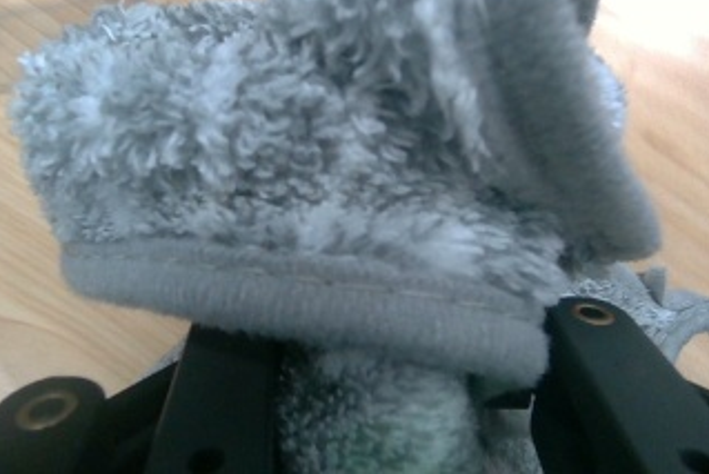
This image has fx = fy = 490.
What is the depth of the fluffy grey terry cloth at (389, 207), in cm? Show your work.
Real size ~ 8.2 cm
Edges: (68, 275), (623, 159)
Size in pixels = sqrt((623 - 68)**2 + (275 - 159)**2) = 567 px
Distance from the camera = focal length * real size / size in pixels = 490 * 8.2 / 567 = 7.1 cm
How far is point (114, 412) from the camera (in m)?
0.064
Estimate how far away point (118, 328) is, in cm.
17.9
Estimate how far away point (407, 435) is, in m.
0.063
